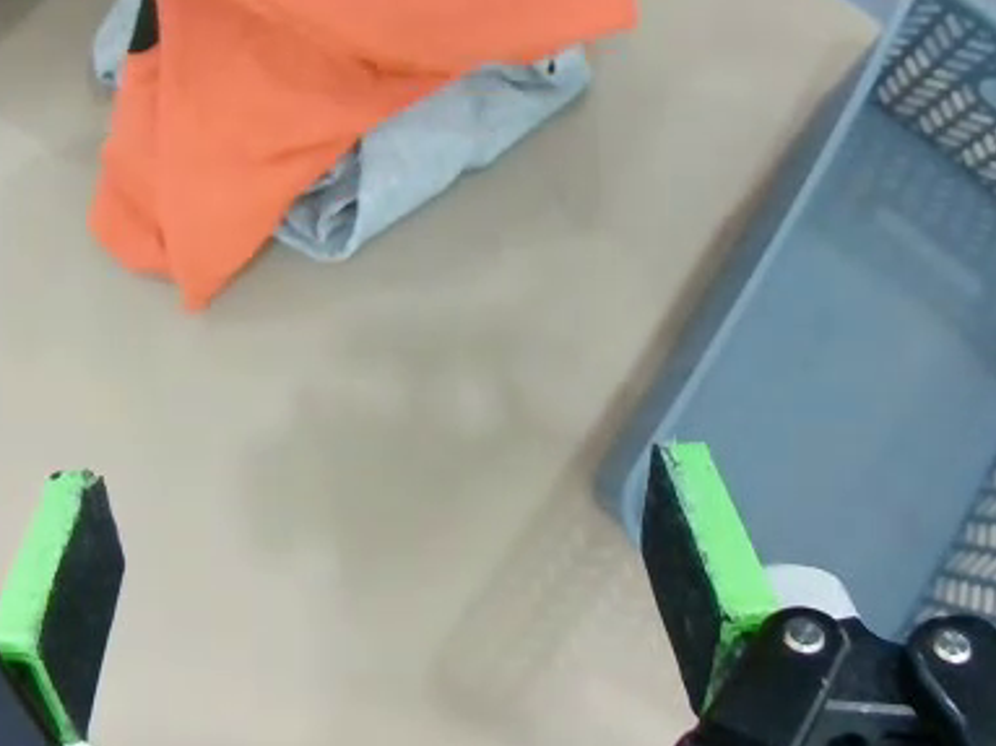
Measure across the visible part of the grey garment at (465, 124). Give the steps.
Physical span ≈ 18.3 cm
Edges: (284, 242), (580, 50)
Span in the image = √((580 - 284)² + (242 - 50)²) = 353 px
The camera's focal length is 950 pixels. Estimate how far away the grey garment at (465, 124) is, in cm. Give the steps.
Distance from the camera = focal length × physical span / span in the image = 950 × 18.3 / 353 = 49.2 cm
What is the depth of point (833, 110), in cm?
41.7
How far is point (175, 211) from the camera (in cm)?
43.2
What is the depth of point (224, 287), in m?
0.490
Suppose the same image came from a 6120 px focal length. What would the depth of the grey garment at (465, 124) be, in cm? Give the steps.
Distance from the camera = focal length × physical span / span in the image = 6120 × 18.3 / 353 = 317.3 cm
